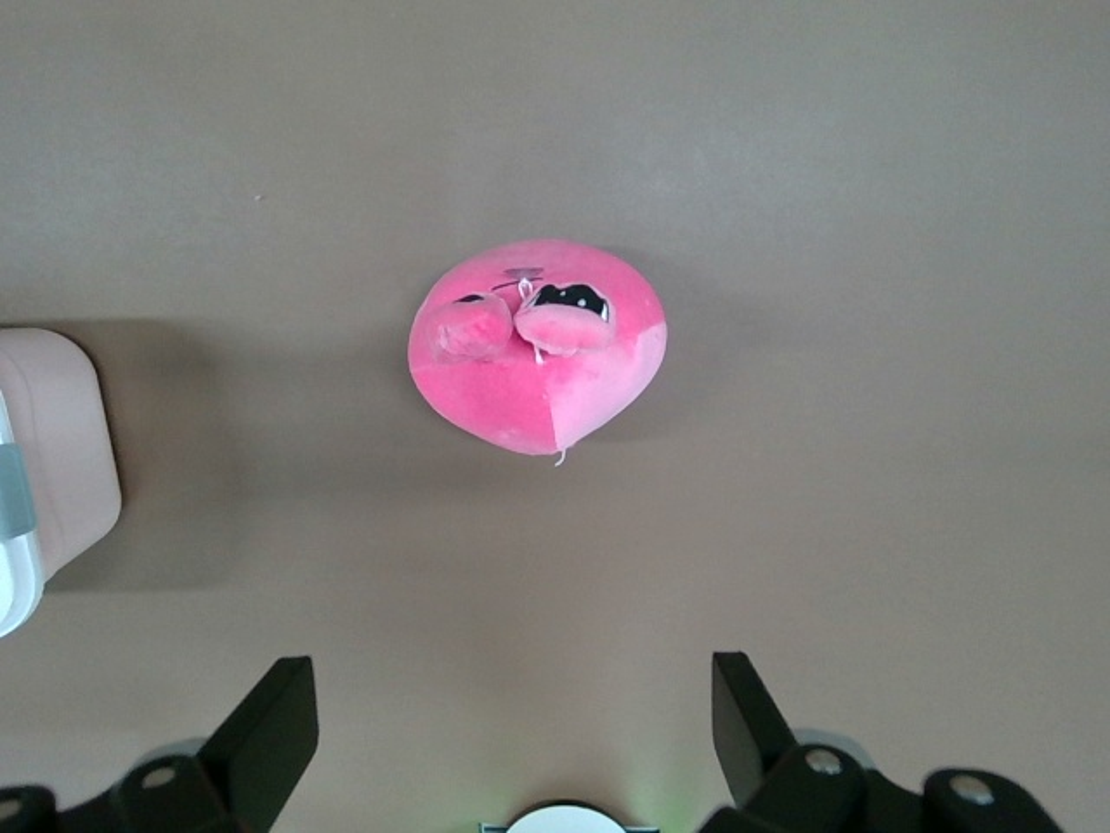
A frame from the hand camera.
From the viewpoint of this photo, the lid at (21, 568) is 46.8 cm away.
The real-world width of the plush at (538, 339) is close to 16.4 cm.
